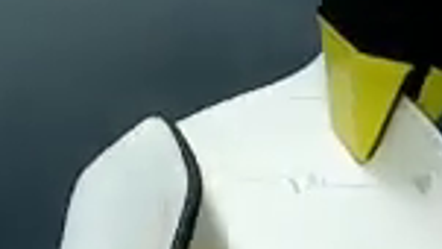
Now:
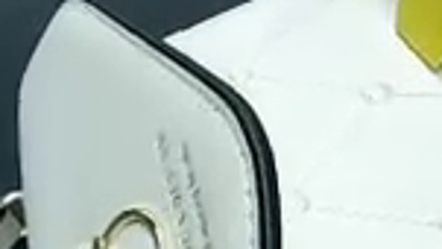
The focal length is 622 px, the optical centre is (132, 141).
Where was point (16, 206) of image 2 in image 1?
out of view
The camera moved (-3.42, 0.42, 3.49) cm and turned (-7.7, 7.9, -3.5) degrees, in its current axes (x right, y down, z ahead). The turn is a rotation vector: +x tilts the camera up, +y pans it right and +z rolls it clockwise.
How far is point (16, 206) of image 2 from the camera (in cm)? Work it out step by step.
Same point in image 1: out of view, so can't triangulate
Depth by eye ≈ 22.4 cm
